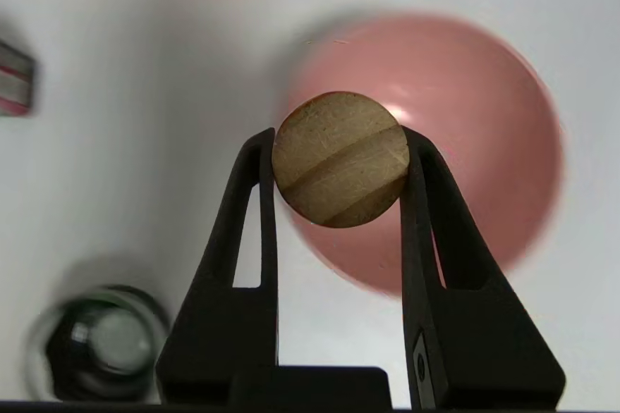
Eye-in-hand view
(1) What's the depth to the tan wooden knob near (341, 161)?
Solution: 105 mm
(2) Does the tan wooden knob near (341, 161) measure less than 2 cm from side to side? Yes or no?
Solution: no
